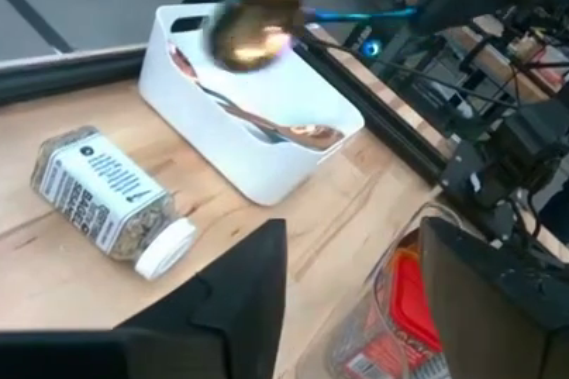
> If this photo were placed immediately to the right of another photo, would the seasoning jar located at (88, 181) be closer to the join than to this photo's outer edge?
yes
> Would pulling the seasoning jar to the right bring it closer to the centre of the photo?
yes
